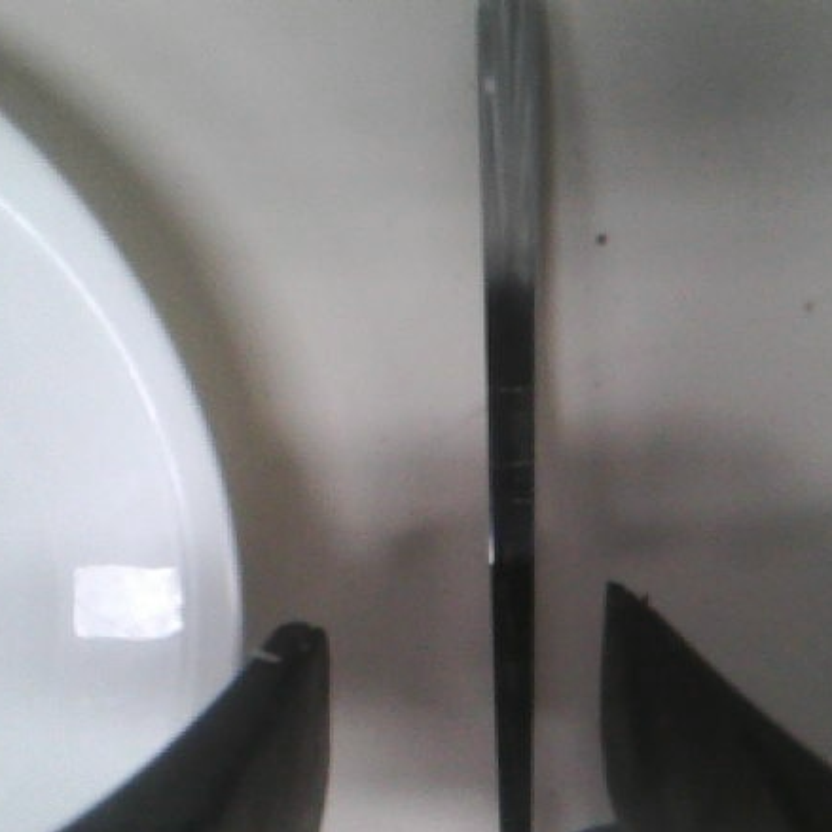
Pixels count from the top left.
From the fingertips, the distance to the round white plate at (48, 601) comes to 0.073 m.
